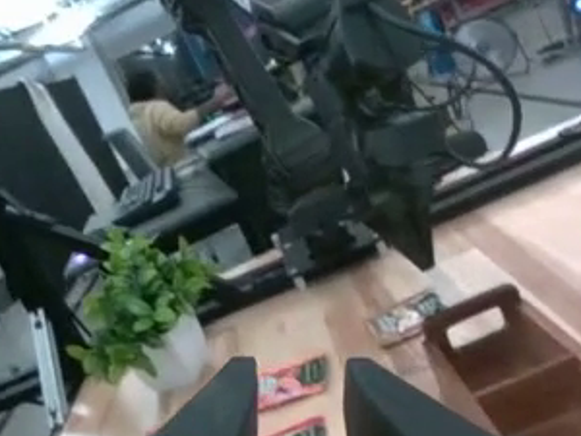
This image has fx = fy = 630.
How far from the camera would you say pixel x=305, y=316 is? A rough figure will do.
689 mm
distance camera pixel x=155, y=281
A rough figure will do.
607 mm
Distance of pixel x=487, y=219 from the lens? A rough figure will do.
734 mm
Depth estimate for pixel x=562, y=218, please. A rough figure will do.
661 mm
Give me the range from the camera to pixel x=152, y=411. A rough figure will do.
625 mm
I want to know how far pixel x=471, y=2 is from the camera. A rough figure will do.
5174 mm
